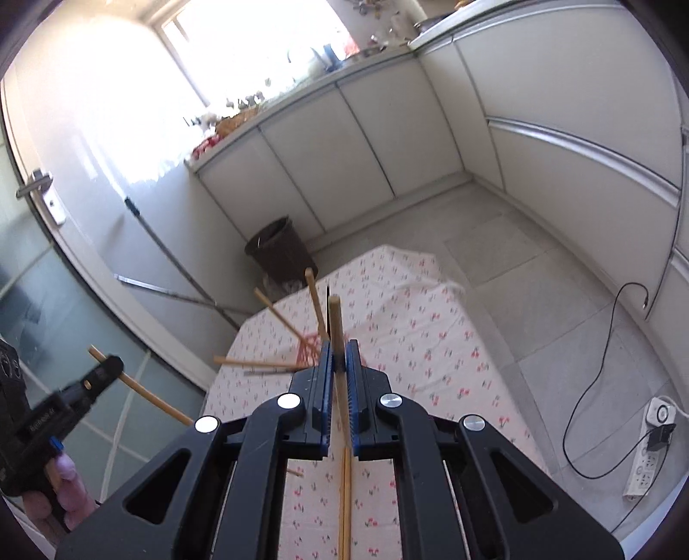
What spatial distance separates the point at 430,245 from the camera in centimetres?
101.4

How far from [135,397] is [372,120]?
129.9cm

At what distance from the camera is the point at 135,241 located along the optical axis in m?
0.678

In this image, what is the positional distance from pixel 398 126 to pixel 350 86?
0.284 metres

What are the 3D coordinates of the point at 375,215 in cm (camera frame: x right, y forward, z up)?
(18.5, 132.4, 35.8)

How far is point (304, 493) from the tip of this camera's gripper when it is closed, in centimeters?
32.8

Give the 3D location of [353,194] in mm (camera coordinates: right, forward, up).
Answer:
(69, 1246, 444)

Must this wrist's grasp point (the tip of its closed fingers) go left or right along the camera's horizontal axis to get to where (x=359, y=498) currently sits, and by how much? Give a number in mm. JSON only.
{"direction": "right", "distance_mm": 26}

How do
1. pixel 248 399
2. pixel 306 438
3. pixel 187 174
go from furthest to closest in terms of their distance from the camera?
1. pixel 187 174
2. pixel 248 399
3. pixel 306 438

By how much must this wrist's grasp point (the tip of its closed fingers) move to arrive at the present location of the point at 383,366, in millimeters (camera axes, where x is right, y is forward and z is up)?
(71, 288, -97)

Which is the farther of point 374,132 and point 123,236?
point 374,132

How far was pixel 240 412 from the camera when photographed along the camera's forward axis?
489mm

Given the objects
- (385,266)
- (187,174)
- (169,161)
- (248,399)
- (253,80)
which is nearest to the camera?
(248,399)

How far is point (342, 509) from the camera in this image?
0.259 meters

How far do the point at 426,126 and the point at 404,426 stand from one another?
1.301 m

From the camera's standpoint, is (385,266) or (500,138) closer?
(385,266)

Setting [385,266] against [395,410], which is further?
[385,266]

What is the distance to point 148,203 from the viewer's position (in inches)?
30.66

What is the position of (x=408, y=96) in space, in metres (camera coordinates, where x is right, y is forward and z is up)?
(0.307, 0.946, 0.848)

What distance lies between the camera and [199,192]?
1.107 metres

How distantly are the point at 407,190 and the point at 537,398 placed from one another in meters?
1.095

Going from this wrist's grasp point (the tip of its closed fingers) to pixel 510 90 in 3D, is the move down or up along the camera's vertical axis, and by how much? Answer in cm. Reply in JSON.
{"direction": "up", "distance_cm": 56.4}

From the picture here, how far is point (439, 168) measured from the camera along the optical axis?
45.91 inches

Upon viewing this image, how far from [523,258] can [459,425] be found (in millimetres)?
874

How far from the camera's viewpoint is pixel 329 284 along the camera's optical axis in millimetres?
660

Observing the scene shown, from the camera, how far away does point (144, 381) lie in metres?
0.461

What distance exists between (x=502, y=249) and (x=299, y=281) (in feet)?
2.749
